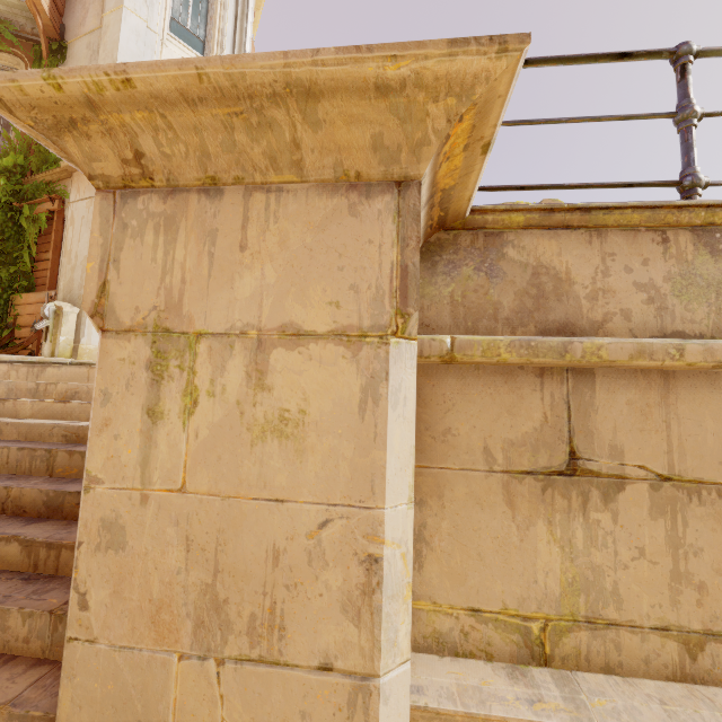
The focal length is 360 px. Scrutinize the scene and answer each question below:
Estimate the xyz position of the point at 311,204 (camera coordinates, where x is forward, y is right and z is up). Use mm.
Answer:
(1210, -164, 524)

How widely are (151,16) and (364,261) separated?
12.5 m

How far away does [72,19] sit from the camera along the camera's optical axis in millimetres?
9484

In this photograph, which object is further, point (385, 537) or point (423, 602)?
point (423, 602)

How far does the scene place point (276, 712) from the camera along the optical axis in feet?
3.44

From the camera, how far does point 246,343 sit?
3.88ft

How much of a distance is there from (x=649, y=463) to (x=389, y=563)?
1.32 metres

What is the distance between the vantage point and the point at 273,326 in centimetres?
118

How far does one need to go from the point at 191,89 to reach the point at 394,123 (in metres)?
0.61

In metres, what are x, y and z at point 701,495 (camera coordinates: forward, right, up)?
(1.57, 1.48, -0.59)

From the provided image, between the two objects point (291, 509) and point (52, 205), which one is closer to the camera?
point (291, 509)

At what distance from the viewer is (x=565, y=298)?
1721mm

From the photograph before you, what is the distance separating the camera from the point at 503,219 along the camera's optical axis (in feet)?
5.81

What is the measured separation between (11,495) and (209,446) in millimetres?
2251

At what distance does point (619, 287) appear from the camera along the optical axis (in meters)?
1.70

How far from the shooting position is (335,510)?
3.59ft

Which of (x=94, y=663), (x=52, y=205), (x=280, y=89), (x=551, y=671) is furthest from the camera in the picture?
(x=52, y=205)

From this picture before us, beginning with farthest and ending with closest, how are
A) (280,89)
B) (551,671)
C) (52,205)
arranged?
(52,205) > (551,671) > (280,89)

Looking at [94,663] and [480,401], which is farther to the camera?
[480,401]

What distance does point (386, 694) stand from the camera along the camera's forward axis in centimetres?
104

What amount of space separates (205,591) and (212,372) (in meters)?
0.67

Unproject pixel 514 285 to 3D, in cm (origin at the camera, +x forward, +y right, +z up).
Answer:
(175, 75, 36)

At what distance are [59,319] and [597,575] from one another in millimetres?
9312
